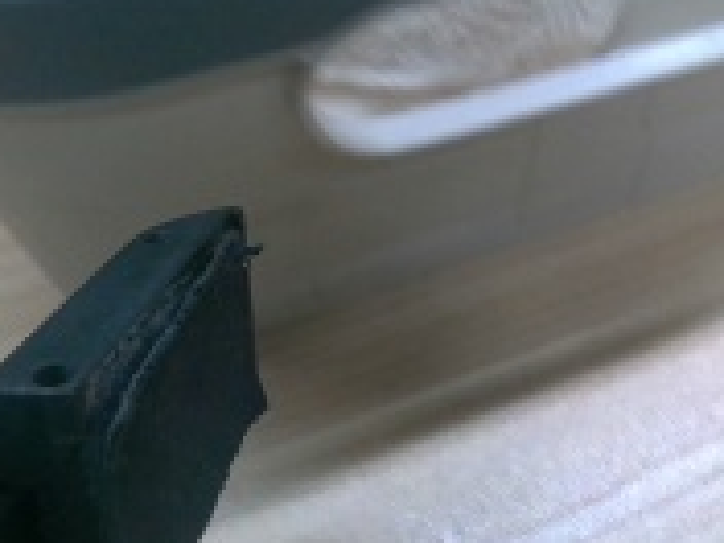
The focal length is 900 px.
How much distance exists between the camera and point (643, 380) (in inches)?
6.29

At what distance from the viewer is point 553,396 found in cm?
16.0

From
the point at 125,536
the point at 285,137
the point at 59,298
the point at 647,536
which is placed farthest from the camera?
the point at 59,298

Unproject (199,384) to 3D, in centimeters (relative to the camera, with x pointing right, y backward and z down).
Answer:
(-1.5, -8.5, 1.0)

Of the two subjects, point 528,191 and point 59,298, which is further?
point 59,298

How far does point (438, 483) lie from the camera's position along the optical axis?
153mm

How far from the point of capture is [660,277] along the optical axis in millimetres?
171

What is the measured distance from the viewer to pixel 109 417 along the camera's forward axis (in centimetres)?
7.0

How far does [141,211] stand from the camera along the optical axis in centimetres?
11.2

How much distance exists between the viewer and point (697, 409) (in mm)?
156

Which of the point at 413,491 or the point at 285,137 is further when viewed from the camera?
the point at 413,491

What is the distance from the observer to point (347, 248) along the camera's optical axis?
0.15m

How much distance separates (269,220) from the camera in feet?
0.44

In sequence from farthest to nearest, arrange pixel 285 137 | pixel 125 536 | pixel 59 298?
pixel 59 298 → pixel 285 137 → pixel 125 536

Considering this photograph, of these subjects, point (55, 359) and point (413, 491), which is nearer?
point (55, 359)

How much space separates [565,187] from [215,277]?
8.3cm

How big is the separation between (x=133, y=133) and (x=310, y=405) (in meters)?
0.07

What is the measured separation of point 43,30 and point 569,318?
11.0cm

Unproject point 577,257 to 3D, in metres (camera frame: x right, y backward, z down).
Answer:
(0.043, -0.174, -0.003)

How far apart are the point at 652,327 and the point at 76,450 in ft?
0.40

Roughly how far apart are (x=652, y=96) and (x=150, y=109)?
7.5 centimetres

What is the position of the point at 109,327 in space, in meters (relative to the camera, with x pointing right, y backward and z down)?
(-0.020, -0.076, 0.004)
